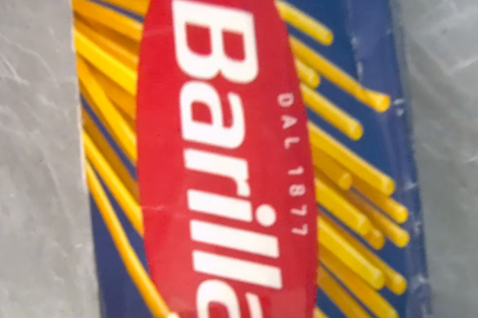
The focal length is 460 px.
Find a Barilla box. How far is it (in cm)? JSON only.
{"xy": [253, 186], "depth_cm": 8.3}
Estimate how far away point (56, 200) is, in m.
0.130
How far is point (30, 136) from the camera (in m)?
0.131
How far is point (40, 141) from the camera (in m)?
0.131
